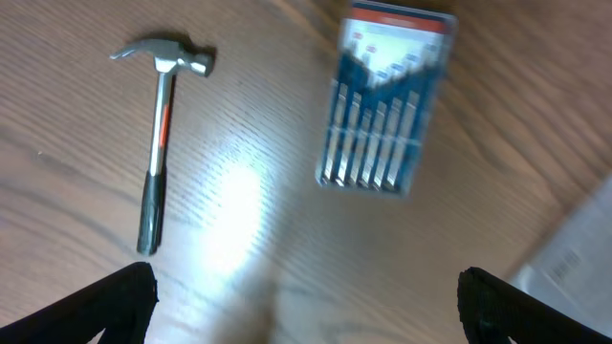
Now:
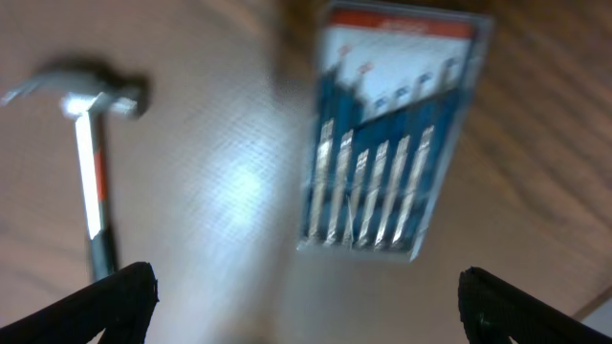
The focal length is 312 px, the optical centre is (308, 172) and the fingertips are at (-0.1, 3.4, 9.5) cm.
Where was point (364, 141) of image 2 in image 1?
[369, 102]
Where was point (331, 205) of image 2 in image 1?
[342, 152]
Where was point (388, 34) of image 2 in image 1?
[387, 26]
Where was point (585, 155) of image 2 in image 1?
[524, 120]
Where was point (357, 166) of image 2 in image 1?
[363, 121]
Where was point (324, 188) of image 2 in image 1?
[338, 138]
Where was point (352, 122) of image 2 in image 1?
[360, 87]
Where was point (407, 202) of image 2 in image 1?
[400, 151]
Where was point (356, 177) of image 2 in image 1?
[362, 129]
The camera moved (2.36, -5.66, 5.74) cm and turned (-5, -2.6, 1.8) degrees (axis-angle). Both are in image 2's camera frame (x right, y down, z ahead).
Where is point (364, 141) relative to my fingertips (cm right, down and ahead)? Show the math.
Same point in image 1: (369, 102)
Lens distortion: small
With the camera's turn undone = (369, 102) rotated by (5, 2.6, -1.8) degrees = (383, 70)
Disparity in y = 70 - 141 = -71 px
Pixels from centre = 70 - 172 = -102 px
Depth = (focal length * move down - pixels from centre * move ahead) / disparity = (312 * (-5.66) - (-102) * 5.74) / (-71) = (-1765.92 - (-585.48)) / (-71) = -1180.44 / (-71) = 16.6 cm
Right of the camera = (x - centre x) * depth / focal length = (364 - 308) * 16.6 / 312 = 3.0 cm
Down from the camera = (y - centre y) * depth / focal length = (141 - 172) * 16.6 / 312 = -1.6 cm
Offset = (right, down, depth) - fingertips = (3.0, -1.6, 16.6) - (-0.1, 3.4, 9.5) = (3.1, -5.0, 7.1) cm
Between the fingers? no
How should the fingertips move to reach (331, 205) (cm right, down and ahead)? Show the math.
Same point in image 1: (342, 152)
Lens distortion: small
With the camera's turn undone = (342, 152) rotated by (5, 2.6, -1.8) degrees = (356, 123)
Disparity in y = 123 - 205 = -82 px
Pixels from centre = 123 - 172 = -49 px
Depth = (focal length * move down - pixels from centre * move ahead) / disparity = (312 * (-5.66) - (-49) * 5.74) / (-82) = (-1765.92 - (-281.26)) / (-82) = -1484.66 / (-82) = 18.1 cm
Right of the camera = (x - centre x) * depth / focal length = (331 - 308) * 18.1 / 312 = 1.3 cm
Down from the camera = (y - centre y) * depth / focal length = (205 - 172) * 18.1 / 312 = 1.9 cm
Offset = (right, down, depth) - fingertips = (1.3, 1.9, 18.1) - (-0.1, 3.4, 9.5) = (1.4, -1.5, 8.6) cm
Between the fingers? no
